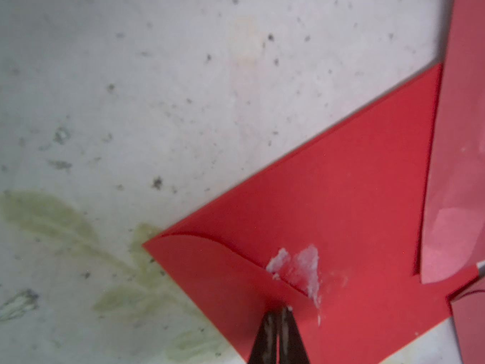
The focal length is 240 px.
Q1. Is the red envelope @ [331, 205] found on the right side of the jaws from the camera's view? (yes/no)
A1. Yes

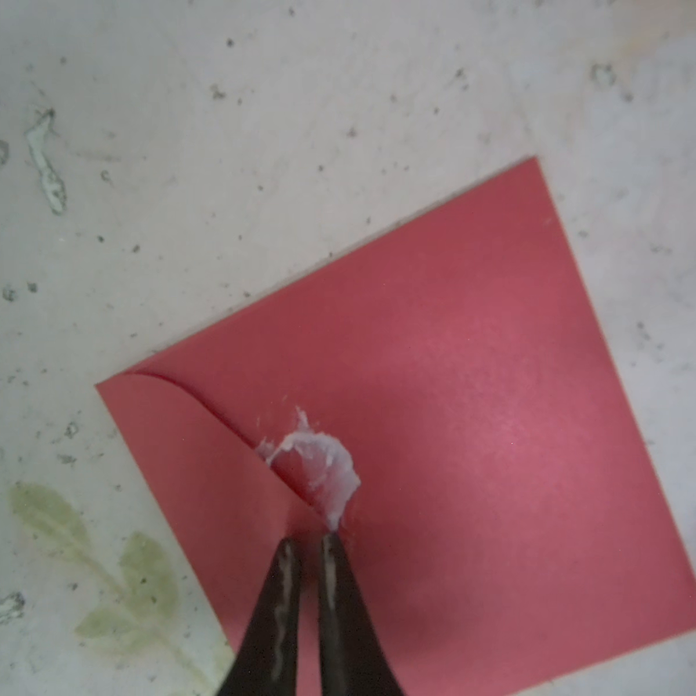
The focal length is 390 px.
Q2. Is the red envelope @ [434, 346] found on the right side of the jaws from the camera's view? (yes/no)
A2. Yes

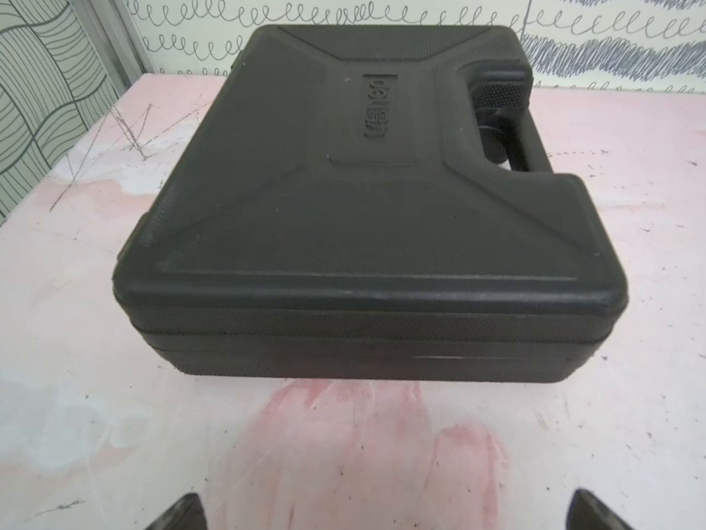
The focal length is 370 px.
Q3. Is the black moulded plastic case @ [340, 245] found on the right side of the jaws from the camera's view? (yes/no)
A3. No

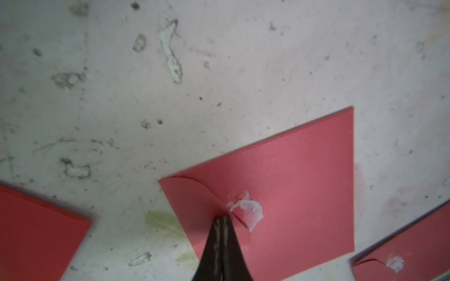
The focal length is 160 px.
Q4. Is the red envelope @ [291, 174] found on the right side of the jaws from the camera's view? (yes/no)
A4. Yes

